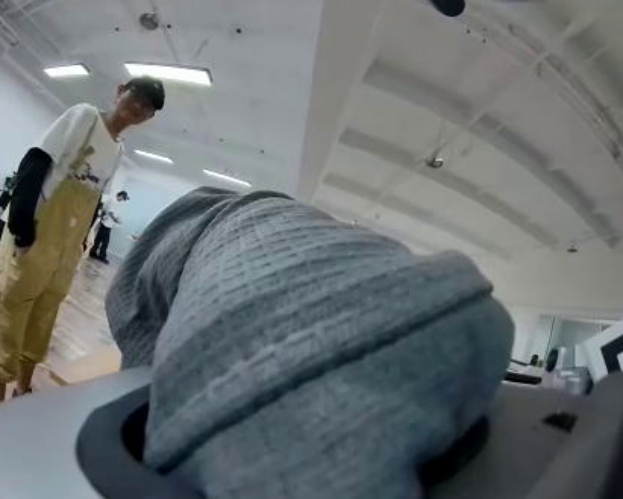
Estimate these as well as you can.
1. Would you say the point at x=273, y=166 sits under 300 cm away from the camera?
No
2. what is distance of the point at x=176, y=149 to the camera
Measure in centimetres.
479.8
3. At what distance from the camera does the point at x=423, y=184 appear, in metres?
3.978
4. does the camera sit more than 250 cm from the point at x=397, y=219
Yes
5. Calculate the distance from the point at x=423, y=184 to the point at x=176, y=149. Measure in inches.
220.0
